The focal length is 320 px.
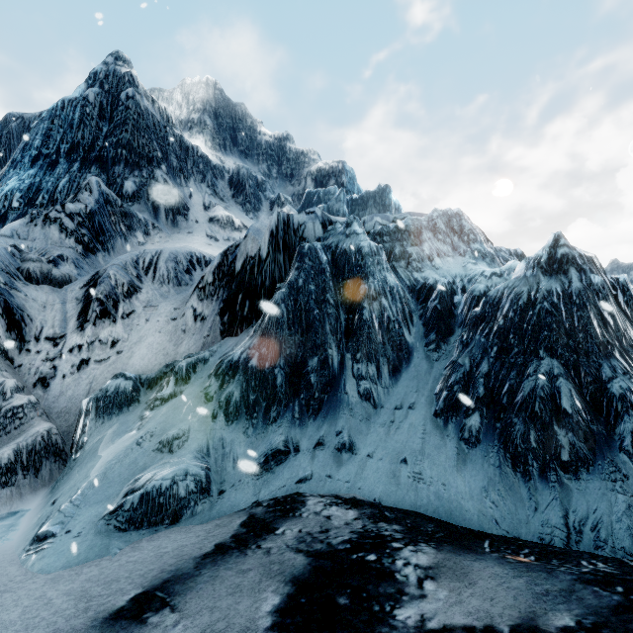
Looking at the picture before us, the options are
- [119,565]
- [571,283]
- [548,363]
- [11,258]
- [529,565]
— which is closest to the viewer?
[529,565]

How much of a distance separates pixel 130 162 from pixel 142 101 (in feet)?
17.5

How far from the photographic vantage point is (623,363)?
345 centimetres

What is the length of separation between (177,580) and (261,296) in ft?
15.3

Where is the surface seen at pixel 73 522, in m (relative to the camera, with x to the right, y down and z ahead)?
(-2.46, 2.09, 3.20)

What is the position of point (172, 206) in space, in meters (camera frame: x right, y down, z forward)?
(-7.45, -5.71, 16.39)

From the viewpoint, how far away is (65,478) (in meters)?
4.33

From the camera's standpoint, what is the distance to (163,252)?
8.93 metres

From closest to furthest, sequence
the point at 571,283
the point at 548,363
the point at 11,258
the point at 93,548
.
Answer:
the point at 93,548
the point at 548,363
the point at 571,283
the point at 11,258

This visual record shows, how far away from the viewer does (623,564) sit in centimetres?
182

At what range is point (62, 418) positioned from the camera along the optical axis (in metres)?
5.20

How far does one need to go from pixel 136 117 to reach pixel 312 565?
2178 centimetres

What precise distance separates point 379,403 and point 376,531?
213 cm

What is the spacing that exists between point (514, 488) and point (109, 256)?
10956 millimetres

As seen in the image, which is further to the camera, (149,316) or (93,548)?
(149,316)

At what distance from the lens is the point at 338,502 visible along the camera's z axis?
119 inches

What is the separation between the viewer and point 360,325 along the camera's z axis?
5113mm

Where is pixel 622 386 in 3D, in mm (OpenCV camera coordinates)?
(3123, 711, 3229)

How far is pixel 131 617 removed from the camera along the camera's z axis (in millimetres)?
2047

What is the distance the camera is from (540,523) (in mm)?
2771

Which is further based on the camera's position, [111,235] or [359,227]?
[111,235]

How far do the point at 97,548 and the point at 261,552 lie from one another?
1.70m

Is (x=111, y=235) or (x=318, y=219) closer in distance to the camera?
(x=318, y=219)
